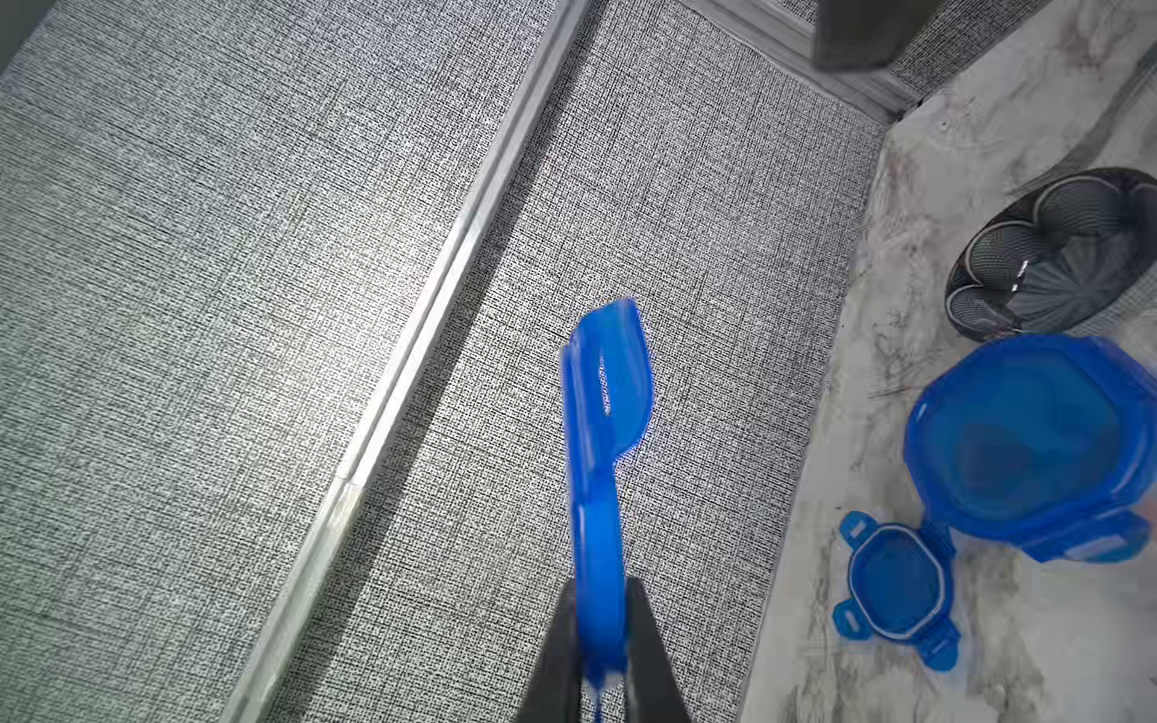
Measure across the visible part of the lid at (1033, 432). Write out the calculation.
Actual size: about 7.4 cm
Edges: (1008, 338), (1057, 523)
Apparent size = sqrt((1057 - 1008)^2 + (523 - 338)^2) = 191 px
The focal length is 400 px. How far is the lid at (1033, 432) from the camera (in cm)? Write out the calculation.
Distance = focal length * actual size / apparent size = 400 * 7.4 / 191 = 15.5 cm
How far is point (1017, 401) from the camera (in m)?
0.168
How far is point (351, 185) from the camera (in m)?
0.463
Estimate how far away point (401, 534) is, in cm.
43.9
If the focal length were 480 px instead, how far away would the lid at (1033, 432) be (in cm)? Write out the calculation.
Distance = focal length * actual size / apparent size = 480 * 7.4 / 191 = 18.6 cm
